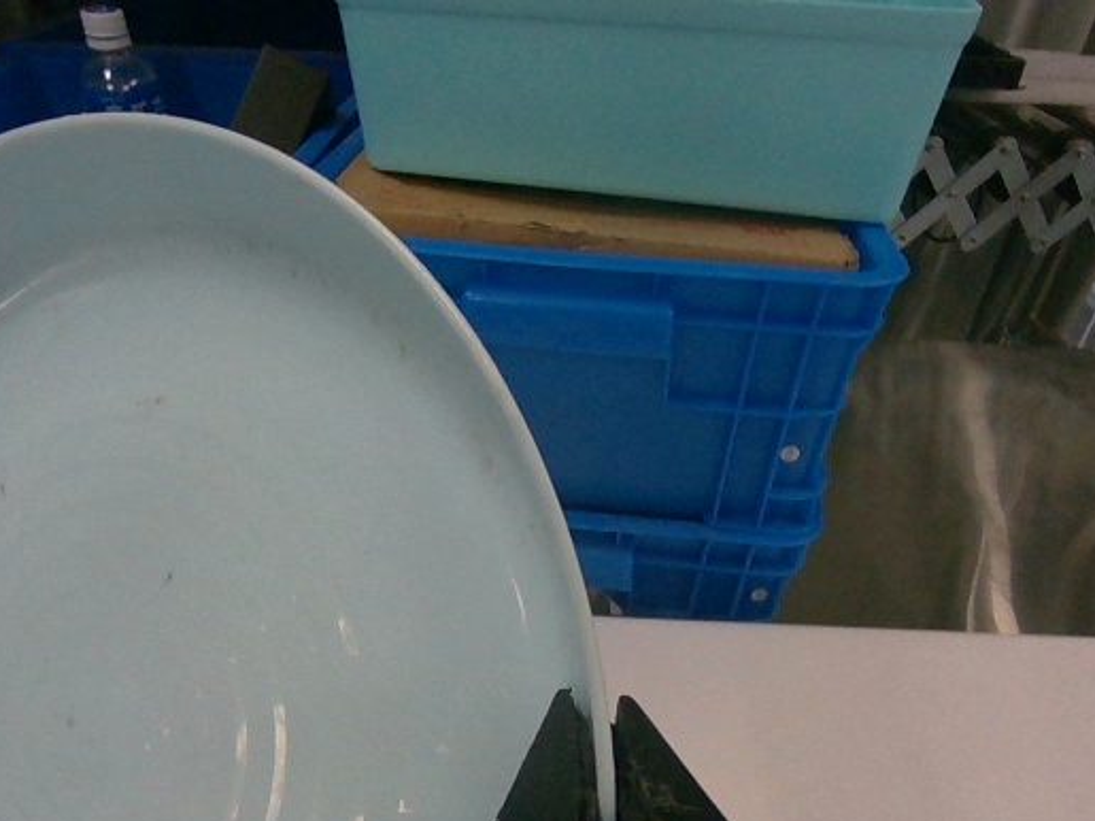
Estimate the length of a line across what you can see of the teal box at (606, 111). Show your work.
Real size: about 29.6 cm
Edges: (362, 111), (936, 111)
Size in pixels = 936 - 362 = 574 px
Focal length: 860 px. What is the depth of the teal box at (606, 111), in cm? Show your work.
Depth = focal length * real size / size in pixels = 860 * 29.6 / 574 = 44.3 cm
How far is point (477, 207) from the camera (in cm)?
47.2
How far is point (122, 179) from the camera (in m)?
0.123
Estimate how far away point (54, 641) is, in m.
0.137
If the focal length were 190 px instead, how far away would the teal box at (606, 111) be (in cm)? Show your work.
Depth = focal length * real size / size in pixels = 190 * 29.6 / 574 = 9.8 cm
